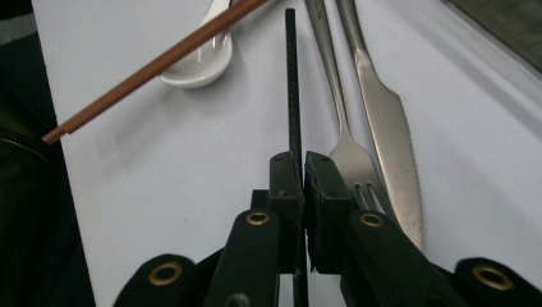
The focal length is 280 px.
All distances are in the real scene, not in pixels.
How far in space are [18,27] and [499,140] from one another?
1.544 m

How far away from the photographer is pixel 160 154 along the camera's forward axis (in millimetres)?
158

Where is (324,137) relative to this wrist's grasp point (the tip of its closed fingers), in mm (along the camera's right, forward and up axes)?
(20, 40, 15)

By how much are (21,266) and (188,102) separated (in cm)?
17.8

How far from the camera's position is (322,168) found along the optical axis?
0.086 meters

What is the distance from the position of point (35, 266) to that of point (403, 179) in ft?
0.862

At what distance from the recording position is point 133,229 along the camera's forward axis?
140mm

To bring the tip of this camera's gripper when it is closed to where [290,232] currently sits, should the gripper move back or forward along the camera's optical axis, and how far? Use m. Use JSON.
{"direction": "back", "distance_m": 0.040}

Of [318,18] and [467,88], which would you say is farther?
[318,18]

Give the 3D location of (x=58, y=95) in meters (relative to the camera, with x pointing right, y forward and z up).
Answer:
(-0.144, 0.187, 0.039)

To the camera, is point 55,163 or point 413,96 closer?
point 413,96

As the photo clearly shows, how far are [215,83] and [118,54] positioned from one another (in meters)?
0.082

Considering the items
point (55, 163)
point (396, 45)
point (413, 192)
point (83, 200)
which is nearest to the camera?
point (413, 192)

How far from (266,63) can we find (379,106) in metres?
0.075

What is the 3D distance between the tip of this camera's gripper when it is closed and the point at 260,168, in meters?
0.039

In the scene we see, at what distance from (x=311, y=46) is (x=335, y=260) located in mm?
148

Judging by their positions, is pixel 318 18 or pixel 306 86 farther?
pixel 318 18

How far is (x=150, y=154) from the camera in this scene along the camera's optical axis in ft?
0.522

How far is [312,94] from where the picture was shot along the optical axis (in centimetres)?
16.6

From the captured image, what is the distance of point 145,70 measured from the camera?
153 mm

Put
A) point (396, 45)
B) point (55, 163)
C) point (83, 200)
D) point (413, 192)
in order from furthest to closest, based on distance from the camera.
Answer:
point (55, 163), point (396, 45), point (83, 200), point (413, 192)

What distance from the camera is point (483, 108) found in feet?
0.492

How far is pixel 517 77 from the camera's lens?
156 millimetres

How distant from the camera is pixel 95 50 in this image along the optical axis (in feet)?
0.667

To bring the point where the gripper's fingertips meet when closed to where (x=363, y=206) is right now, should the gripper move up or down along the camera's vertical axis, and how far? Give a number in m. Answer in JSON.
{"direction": "down", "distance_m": 0.019}

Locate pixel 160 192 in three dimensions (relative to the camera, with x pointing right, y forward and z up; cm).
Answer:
(-5.9, 14.8, -2.1)

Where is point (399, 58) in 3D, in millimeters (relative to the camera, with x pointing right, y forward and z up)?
(79, 171, 59)
